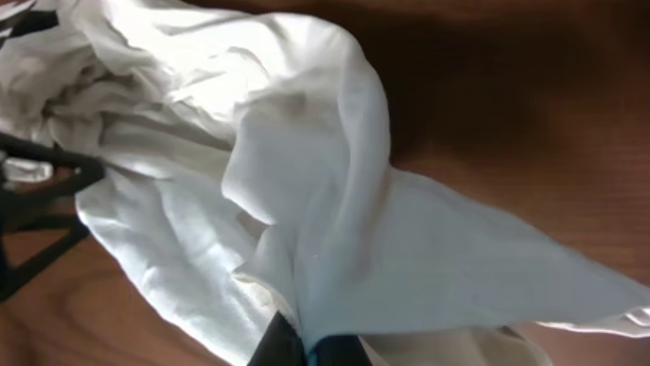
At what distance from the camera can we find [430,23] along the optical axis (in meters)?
0.318

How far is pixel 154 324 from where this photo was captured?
0.380 m

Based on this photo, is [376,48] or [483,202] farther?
[376,48]

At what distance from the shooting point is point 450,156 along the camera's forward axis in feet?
1.015

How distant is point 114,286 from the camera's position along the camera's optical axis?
1.298 feet

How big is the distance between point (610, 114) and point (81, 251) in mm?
420

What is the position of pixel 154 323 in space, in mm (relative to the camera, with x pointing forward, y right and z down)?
(380, -139, 115)

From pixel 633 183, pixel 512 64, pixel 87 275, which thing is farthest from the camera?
pixel 87 275

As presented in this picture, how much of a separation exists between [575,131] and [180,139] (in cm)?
27.9

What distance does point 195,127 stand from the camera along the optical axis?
36.8cm

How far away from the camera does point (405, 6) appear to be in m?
0.324

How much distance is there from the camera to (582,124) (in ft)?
0.934

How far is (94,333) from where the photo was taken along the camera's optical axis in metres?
0.401

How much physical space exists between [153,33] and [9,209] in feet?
0.578

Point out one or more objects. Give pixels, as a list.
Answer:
- white garment (287, 160)

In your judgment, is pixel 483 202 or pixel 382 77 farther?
pixel 382 77

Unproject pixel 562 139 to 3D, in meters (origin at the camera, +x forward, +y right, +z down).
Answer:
(0.288, 0.145, -0.027)

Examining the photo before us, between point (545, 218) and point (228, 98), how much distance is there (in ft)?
0.770
